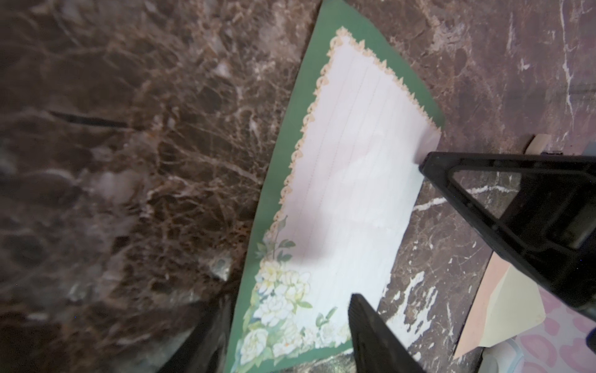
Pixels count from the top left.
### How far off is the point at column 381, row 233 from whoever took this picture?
Around 14.4 centimetres.

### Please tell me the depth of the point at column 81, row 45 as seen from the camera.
Around 5.8 centimetres.

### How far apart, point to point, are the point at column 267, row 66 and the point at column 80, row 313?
Around 10.6 centimetres.

